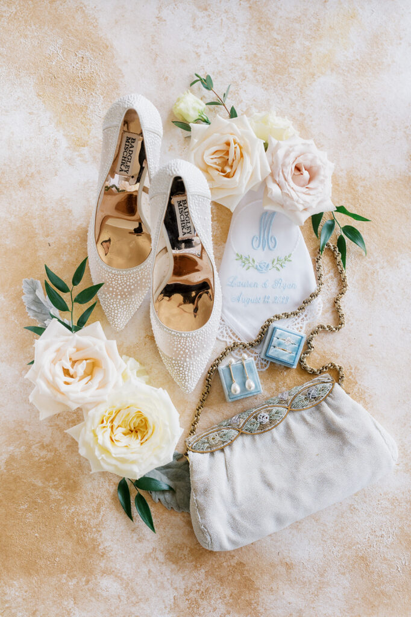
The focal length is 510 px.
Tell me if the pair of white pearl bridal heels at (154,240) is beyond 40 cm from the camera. Yes.
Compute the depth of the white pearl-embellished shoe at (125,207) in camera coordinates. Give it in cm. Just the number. 52.3
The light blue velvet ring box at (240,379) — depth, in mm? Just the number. 541
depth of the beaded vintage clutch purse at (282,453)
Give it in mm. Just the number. 526
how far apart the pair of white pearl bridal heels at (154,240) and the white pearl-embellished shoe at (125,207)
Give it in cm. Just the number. 6.0
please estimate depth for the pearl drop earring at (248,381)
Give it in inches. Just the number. 21.1
